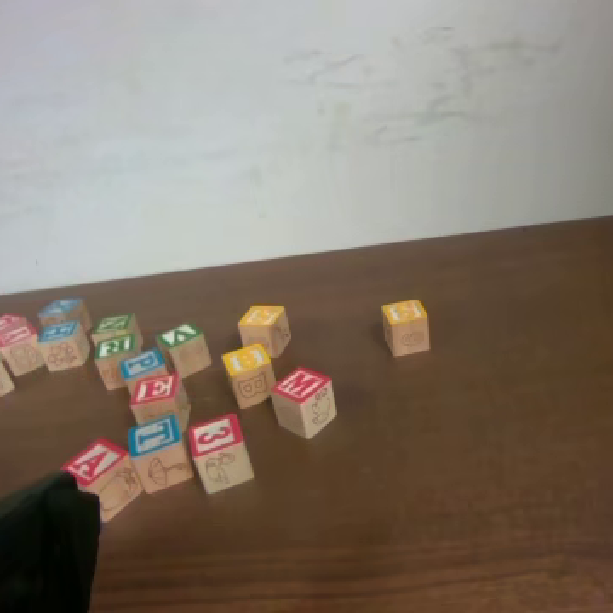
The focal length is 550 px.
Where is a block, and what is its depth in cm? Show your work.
Location: (217, 445)
Endpoints: (209, 422), (229, 485)
Apparent size = √((229 − 209)² + (485 − 422)²) = 66 px
Real size ≈ 4.0 cm
Depth = focal length × real size / apparent size = 550 × 4.0 / 66 = 33.3 cm
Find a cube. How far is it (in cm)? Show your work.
Location: (160, 458)
Endpoints: (148, 422), (169, 485)
Apparent size = √((169 − 148)² + (485 − 422)²) = 66 px
Real size ≈ 4.1 cm
Depth = focal length × real size / apparent size = 550 × 4.1 / 66 = 34.2 cm
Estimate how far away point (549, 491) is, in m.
0.304
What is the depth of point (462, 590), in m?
0.261
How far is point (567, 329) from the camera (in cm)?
43.8
